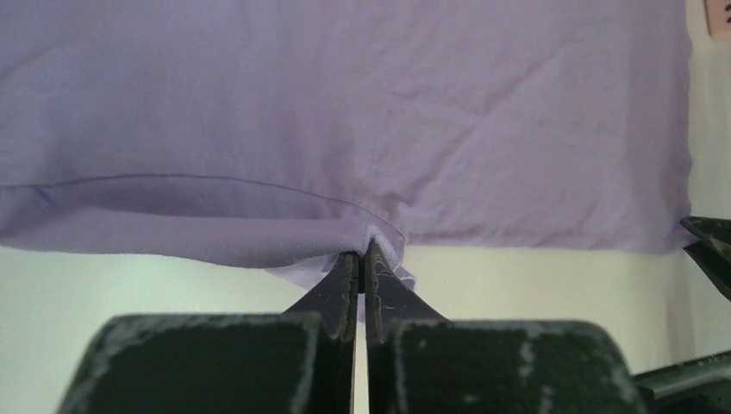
What distance is the spot at column 577, row 191 from the camera at? -> around 356 mm
Which of the spot at column 23, row 132 and the spot at column 220, row 79 is the camera farther from? -> the spot at column 220, row 79
Range to the spot at column 118, row 112? -> around 193 mm
How far is the spot at column 165, row 92 from me, looking through this camera? -> around 203 mm
160 mm — is the spot at column 373, row 174 closer than that to the camera? Yes or no? -> no
how far away is the spot at column 107, row 20 from the camera in this shot -> around 193 mm
Determine the distance from the spot at column 577, row 191 to the spot at column 23, row 132. -> around 410 mm
